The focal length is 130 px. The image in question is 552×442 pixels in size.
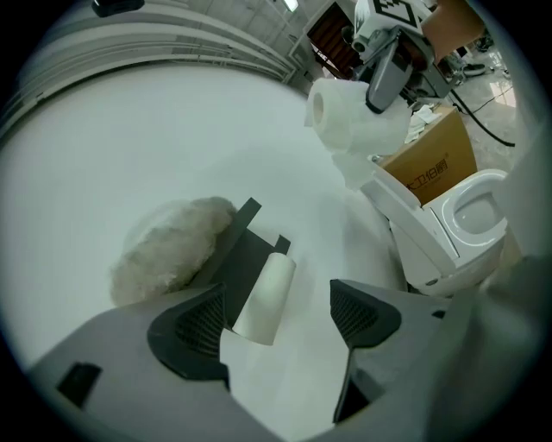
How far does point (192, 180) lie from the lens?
0.230 meters

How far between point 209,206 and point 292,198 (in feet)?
0.851

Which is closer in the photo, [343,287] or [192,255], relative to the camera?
[343,287]

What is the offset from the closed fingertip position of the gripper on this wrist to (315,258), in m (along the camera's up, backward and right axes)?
(-0.044, -0.196, 0.083)

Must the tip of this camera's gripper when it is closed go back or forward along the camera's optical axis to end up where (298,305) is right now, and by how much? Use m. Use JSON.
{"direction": "forward", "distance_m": 0.121}

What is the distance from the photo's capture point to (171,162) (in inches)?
8.59

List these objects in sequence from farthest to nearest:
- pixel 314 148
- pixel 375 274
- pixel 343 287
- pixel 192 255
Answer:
pixel 314 148, pixel 375 274, pixel 192 255, pixel 343 287

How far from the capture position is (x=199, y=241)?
10.7cm

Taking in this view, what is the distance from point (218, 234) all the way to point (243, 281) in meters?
0.111

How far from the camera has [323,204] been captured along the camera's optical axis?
0.427 m

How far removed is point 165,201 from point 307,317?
0.352 metres

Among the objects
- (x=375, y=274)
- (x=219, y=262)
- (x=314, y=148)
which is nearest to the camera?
(x=219, y=262)

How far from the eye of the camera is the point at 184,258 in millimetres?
91

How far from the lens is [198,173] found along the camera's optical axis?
0.802 feet

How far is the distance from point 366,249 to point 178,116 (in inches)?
31.67

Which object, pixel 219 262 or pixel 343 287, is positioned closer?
pixel 343 287

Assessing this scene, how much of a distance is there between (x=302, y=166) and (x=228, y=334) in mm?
525

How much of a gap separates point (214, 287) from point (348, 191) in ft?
2.222

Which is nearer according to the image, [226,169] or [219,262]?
[219,262]

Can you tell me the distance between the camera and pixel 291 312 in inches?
8.56

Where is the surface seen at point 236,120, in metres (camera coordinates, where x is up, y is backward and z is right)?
(0.369, -0.406, -0.154)

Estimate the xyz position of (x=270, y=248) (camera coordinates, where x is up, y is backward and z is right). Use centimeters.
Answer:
(-5.9, -25.8, -1.5)

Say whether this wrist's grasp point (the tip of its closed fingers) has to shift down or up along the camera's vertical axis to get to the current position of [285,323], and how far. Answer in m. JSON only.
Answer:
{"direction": "down", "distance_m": 0.140}

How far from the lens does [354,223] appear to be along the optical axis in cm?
48.3

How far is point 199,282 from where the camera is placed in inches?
4.57

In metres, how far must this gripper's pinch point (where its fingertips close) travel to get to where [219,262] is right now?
0.074

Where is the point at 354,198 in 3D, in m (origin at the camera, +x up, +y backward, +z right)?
(0.106, -0.598, 0.384)
